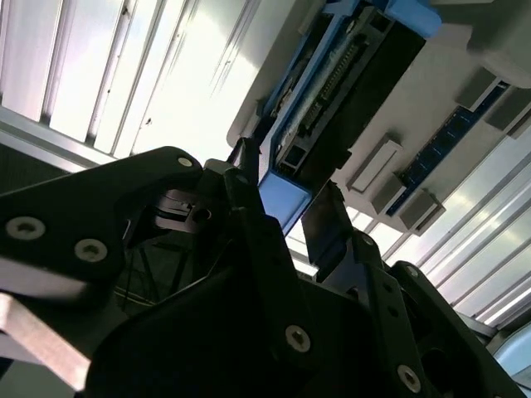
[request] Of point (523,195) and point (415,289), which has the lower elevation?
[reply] point (523,195)
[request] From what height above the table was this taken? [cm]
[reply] 27.9 centimeters
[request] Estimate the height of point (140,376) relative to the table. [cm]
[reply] 24.7 centimeters
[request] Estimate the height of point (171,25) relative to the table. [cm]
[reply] 0.0 centimeters
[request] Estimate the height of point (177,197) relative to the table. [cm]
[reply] 19.2 centimeters
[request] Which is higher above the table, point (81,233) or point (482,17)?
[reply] point (81,233)
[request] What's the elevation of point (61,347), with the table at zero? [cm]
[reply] 24.3 centimeters
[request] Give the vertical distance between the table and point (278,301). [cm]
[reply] 23.0 centimeters
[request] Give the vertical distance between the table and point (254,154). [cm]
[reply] 15.0 centimeters
